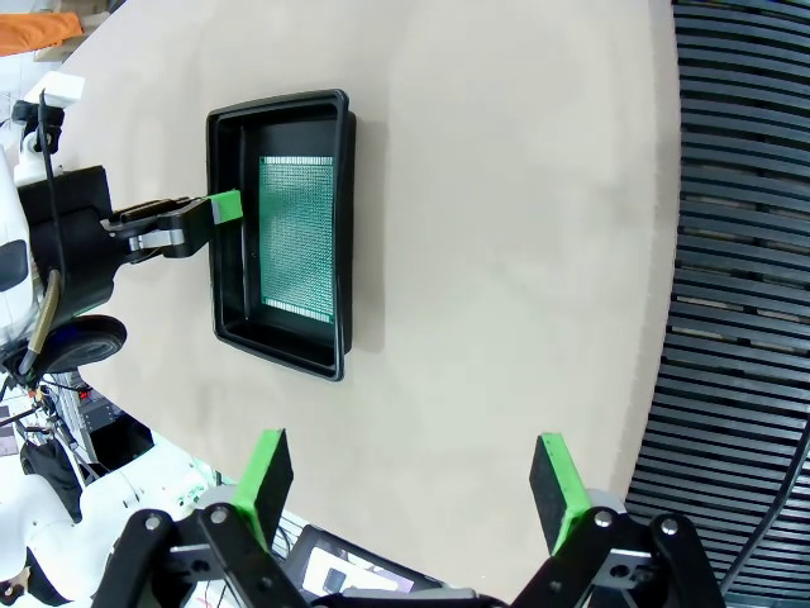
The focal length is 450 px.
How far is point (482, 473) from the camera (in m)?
0.30
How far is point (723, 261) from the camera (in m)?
0.17
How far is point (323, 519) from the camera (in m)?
0.41
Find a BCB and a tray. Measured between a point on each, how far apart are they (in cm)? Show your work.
BCB: at (298, 234), depth ≈ 32.5 cm
Tray: at (281, 112), depth ≈ 28.4 cm
Gap in the image plane ≈ 8.2 cm
Depth gap = 32.5 - 28.4 = 4.1 cm
Total distance = √(gap in the image plane² + depth gap²) = √(8.2² + 4.1²) = 9.2 cm
